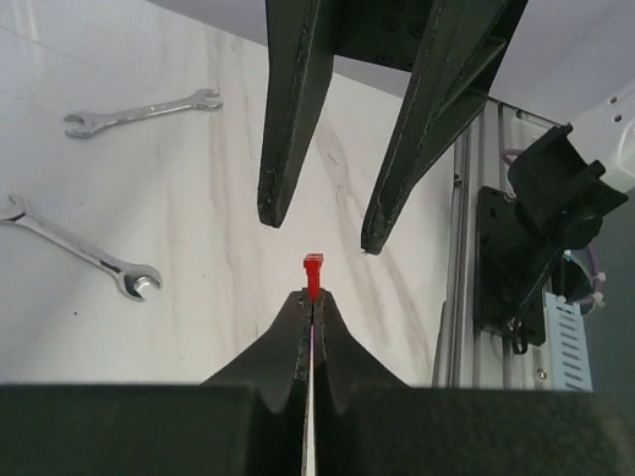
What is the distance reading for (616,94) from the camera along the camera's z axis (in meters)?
0.38

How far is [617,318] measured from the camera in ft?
1.69

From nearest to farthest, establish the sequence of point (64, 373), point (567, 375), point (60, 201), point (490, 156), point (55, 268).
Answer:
point (64, 373), point (55, 268), point (60, 201), point (567, 375), point (490, 156)

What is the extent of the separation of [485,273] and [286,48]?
1.320 ft

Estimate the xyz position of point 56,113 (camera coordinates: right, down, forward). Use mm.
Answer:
(-264, -126, 478)

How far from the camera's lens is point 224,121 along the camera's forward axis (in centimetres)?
53.7

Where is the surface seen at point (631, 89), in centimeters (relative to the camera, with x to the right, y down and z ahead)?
(24.3, -11.5, 37.0)

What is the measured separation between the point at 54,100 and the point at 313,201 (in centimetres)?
28.7

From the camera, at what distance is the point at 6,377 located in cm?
32.0

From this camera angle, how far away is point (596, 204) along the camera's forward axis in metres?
0.40

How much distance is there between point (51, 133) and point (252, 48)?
0.957 feet

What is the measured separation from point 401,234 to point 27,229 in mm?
346

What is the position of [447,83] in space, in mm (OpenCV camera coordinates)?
(35, -41, 129)

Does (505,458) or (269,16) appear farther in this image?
(269,16)

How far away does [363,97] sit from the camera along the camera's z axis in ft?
2.09

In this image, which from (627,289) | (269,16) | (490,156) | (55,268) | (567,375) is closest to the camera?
(269,16)

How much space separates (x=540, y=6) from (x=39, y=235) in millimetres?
626

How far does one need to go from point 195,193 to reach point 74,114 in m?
0.15

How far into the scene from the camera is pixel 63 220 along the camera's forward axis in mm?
405

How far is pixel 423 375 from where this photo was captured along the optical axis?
0.41 meters

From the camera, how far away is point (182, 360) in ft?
1.18

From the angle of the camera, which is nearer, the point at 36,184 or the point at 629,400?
the point at 36,184

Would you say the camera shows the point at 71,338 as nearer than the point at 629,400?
Yes
